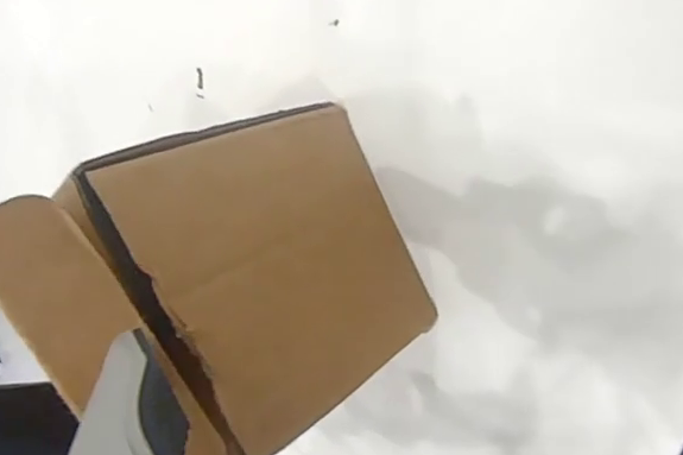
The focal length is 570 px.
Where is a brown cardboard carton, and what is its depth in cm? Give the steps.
Position in the image: (253, 246)
Opposite edges: (48, 371), (387, 213)
Span in the image = √((387 − 48)² + (371 − 213)²) = 374 px
Physical span ≈ 10.0 cm
Depth = focal length × physical span ÷ span in the image = 570 × 10.0 ÷ 374 = 15.2 cm
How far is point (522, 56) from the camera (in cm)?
13.5
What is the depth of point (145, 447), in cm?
9.0
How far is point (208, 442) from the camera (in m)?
0.137
